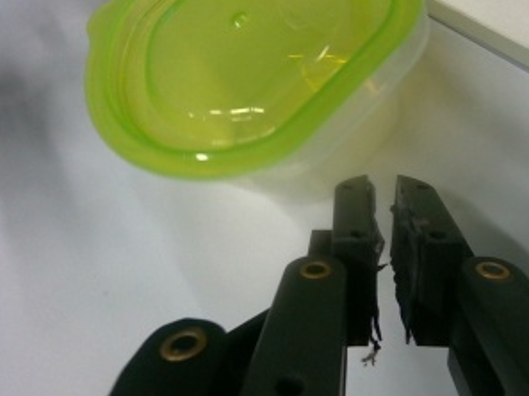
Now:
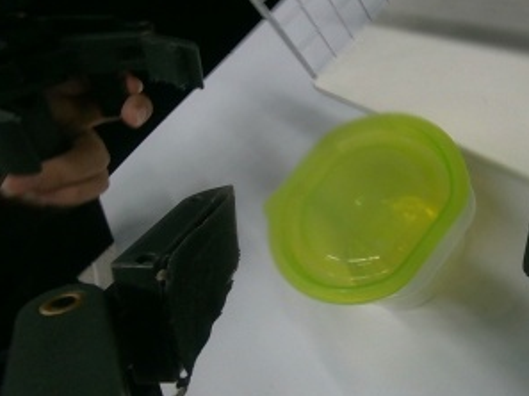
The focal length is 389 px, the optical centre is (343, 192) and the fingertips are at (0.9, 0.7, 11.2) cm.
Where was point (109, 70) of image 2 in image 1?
out of view
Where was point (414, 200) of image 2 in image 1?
[328, 24]
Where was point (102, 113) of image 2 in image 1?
out of view
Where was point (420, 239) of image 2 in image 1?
[326, 83]
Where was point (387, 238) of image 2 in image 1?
[281, 82]
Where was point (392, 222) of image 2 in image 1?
[291, 57]
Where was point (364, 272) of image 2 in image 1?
[235, 130]
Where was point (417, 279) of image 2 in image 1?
[311, 147]
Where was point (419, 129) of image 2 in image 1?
out of view
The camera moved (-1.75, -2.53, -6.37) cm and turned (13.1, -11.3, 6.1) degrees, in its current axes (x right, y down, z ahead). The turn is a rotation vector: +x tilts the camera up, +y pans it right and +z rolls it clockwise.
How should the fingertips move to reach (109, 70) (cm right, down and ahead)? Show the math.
Same point in image 1: out of view, so can't triangulate
Estimated depth ≈ 21.5 cm
Right of the camera ≈ -13.1 cm
Down from the camera ≈ -6.8 cm
Offset = (right, down, depth) − fingertips = (-13.1, -6.8, 21.5) − (0.9, 0.7, 11.2) = (-14.0, -7.5, 10.3) cm
Would closing now pinch that exact spot? no
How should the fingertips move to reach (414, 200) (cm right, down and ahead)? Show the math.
Same point in image 1: (328, 24)
Lens distortion: small
With the camera's turn undone = (328, 24) rotated by (-13.1, 11.3, -6.1) degrees = (392, 119)
Shift in y = 119 − 200 = -81 px
Pixels from centre = 119 − 192 = -73 px
Depth = (focal length × move down − pixels from centre × move ahead) / shift = (389 × (-2.53) − (-73) × (-6.37)) / (-81) = (-984.17 − 465.01) / (-81) = -1449.18 / (-81) = 17.9 cm
Right of the camera = (x − centre x) × depth / focal length = (414 − 343) × 17.9 / 389 = 3.3 cm
Down from the camera = (y − centre y) × depth / focal length = (200 − 192) × 17.9 / 389 = 0.4 cm
Offset = (right, down, depth) − fingertips = (3.3, 0.4, 17.9) − (0.9, 0.7, 11.2) = (2.4, -0.3, 6.7) cm
Would closing now pinch that exact spot? no
